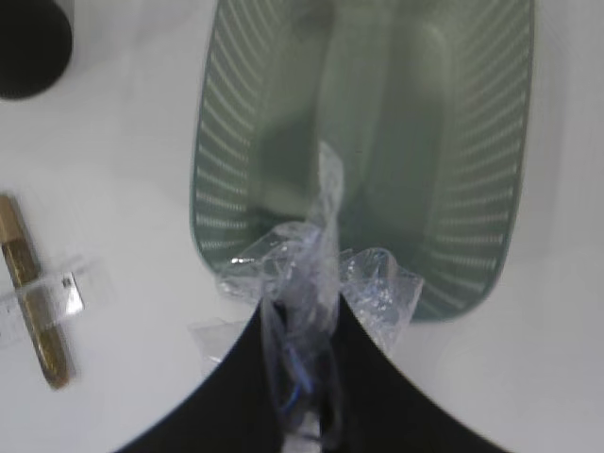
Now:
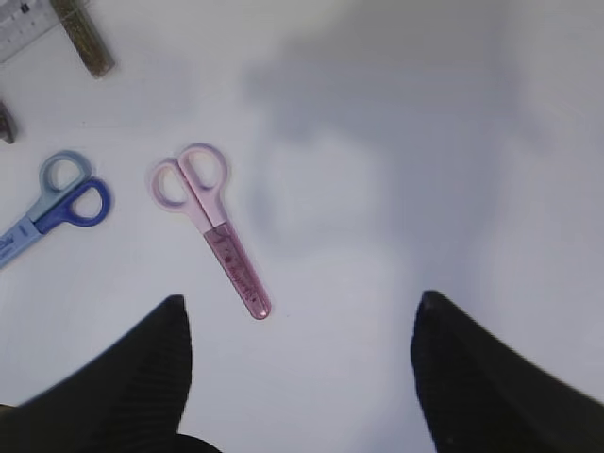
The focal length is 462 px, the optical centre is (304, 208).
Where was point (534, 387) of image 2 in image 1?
on the gripper
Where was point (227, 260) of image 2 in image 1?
out of view
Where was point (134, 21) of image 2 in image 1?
[101, 332]
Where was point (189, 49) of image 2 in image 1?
[152, 365]
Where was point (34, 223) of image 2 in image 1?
out of view
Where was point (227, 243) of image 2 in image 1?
out of view
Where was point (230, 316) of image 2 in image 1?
out of view
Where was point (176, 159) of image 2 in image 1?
out of view
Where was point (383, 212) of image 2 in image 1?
out of view
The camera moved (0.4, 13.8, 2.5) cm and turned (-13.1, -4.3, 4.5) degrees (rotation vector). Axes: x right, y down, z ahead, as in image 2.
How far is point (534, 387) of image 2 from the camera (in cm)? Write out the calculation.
Match in image 1: it moves with the camera, so can't triangulate
Depth by eye ≈ 7.6 cm
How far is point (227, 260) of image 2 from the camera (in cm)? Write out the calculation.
Match in image 1: out of view, so can't triangulate
Depth by eye ≈ 30.6 cm
